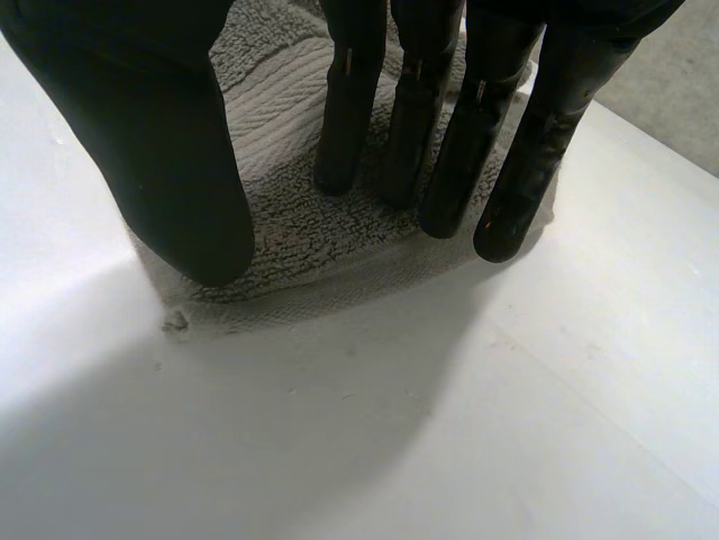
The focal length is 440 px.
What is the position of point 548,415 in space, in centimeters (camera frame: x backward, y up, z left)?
(-23.8, -8.1, -10.4)

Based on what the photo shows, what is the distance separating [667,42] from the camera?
0.52 m

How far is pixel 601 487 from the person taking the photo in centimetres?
22.2

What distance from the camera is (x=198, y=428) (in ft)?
0.62

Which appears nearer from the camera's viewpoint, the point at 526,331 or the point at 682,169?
the point at 526,331

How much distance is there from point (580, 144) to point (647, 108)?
0.19 metres

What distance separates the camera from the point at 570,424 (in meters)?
0.24

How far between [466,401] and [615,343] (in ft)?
0.40

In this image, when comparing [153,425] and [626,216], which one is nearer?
[153,425]

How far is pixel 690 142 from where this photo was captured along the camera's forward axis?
539mm

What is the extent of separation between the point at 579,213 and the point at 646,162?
19.2 cm

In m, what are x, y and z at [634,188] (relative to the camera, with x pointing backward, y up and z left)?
(-0.415, 0.074, -0.263)

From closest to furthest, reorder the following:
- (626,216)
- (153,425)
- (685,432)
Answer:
(153,425) < (685,432) < (626,216)

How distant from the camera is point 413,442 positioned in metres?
0.21

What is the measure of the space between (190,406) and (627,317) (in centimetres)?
27.9

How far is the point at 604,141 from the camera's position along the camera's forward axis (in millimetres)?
477

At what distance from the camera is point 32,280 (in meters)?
0.20
